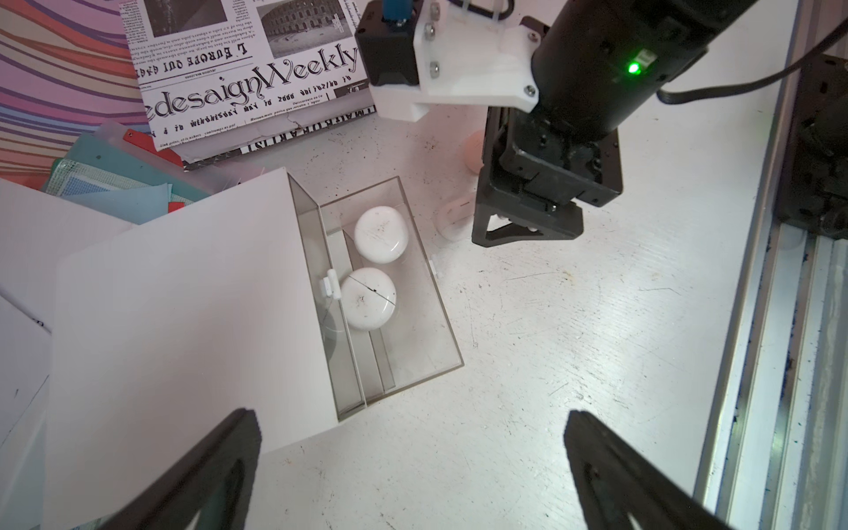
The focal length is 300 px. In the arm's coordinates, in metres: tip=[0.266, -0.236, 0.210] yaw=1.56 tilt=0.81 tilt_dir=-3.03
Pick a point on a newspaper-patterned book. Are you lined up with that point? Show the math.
Newspaper-patterned book: at (234, 63)
Spot straight below the gripper: (450, 388)
Gap right in the image ~ -0.227 m
Gap up in the image ~ 0.318 m
Image right, in the arm's axes = (cos(yaw), sin(yaw)) = (cos(1.56), sin(1.56)) = (0.011, 1.000)
Image up, in the arm's axes = (-sin(yaw), cos(yaw)) = (-1.000, 0.011)
Move = gap right * image right + gap up * image up = -0.227 * (0.011, 1.000) + 0.318 * (-1.000, 0.011) = (-0.320, -0.224) m
Goal = tip + move = (0.266, -0.236) + (-0.320, -0.224) = (-0.054, -0.460) m
Distance to move = sqrt((-0.320)**2 + (-0.224)**2) = 0.391 m
Lined up (within 0.02 m)? 0.391 >= 0.02, so no
